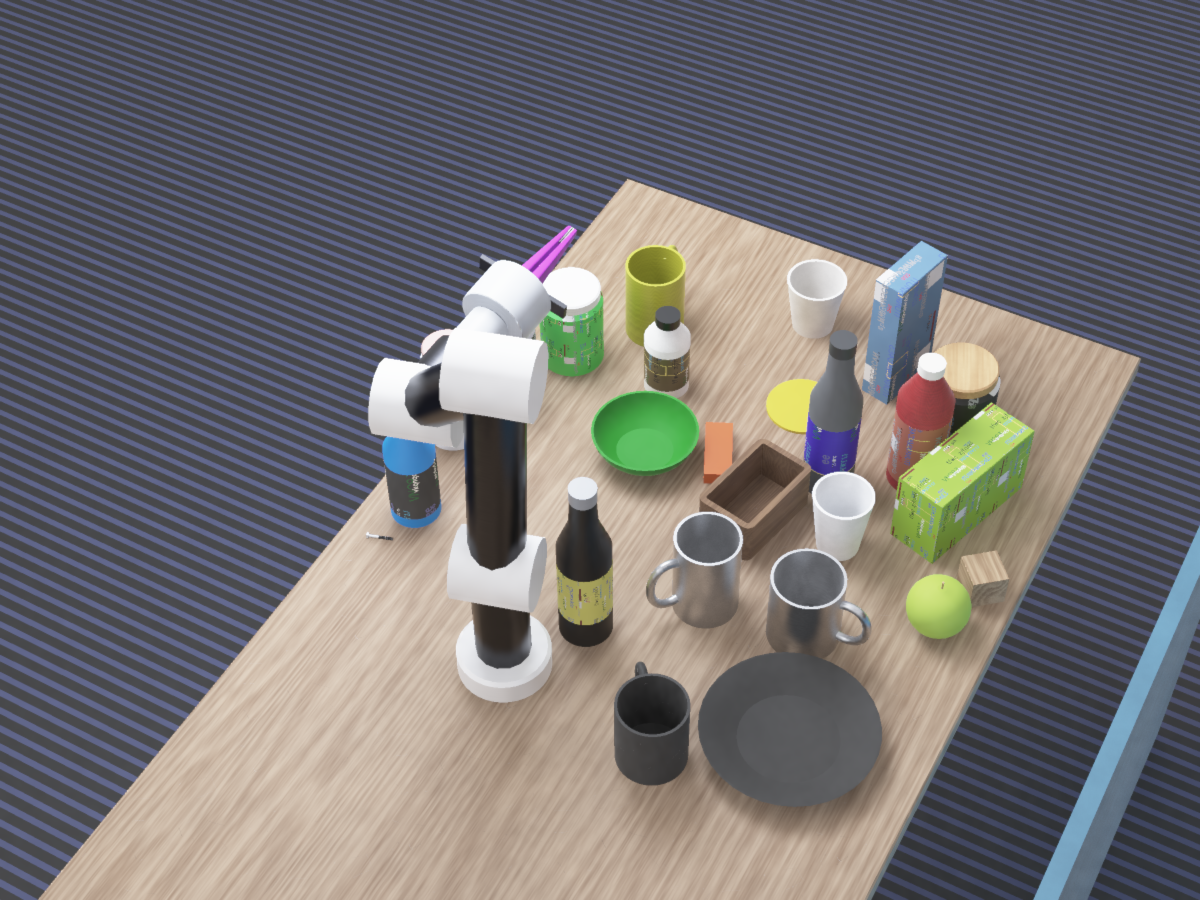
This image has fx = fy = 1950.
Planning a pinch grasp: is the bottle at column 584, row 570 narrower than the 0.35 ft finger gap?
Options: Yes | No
Yes
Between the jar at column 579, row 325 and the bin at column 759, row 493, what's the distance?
1 ft
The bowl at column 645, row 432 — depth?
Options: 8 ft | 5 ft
8 ft
